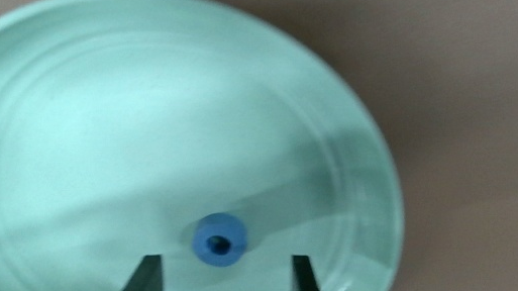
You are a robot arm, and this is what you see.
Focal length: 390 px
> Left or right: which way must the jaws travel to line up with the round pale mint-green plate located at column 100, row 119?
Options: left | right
left
